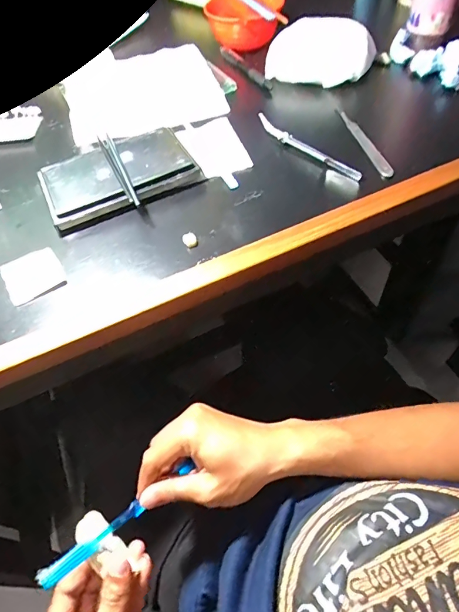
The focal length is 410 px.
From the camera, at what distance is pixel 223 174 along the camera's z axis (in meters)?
0.427

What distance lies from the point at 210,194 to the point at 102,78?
0.270 m

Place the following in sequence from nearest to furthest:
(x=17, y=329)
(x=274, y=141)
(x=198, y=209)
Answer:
1. (x=17, y=329)
2. (x=198, y=209)
3. (x=274, y=141)

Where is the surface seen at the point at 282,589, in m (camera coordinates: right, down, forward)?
(0.040, 0.217, 0.311)

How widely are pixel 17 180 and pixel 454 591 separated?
1.749 feet

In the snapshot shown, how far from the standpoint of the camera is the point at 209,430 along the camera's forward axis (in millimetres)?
345

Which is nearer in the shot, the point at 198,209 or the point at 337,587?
the point at 337,587

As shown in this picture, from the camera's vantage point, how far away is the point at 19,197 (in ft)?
1.418

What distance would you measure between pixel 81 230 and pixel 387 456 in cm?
34.8

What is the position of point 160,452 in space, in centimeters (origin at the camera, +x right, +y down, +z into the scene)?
(-5.9, 12.6, 35.0)

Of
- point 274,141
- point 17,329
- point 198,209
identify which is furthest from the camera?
point 274,141

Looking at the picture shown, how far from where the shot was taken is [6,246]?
39.2 cm

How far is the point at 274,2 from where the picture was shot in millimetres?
548

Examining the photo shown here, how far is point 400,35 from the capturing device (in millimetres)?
528

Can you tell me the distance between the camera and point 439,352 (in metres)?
1.184

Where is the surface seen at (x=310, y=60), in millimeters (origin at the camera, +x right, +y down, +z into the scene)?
(103, -310, 514)

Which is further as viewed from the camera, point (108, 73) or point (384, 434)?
point (108, 73)

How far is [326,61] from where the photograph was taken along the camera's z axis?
1.660 ft

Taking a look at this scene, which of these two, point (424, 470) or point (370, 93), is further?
point (370, 93)

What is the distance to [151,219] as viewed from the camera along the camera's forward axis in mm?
397

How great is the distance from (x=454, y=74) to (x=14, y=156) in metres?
0.520

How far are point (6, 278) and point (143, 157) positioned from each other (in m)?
0.180

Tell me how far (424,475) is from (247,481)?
0.151 meters
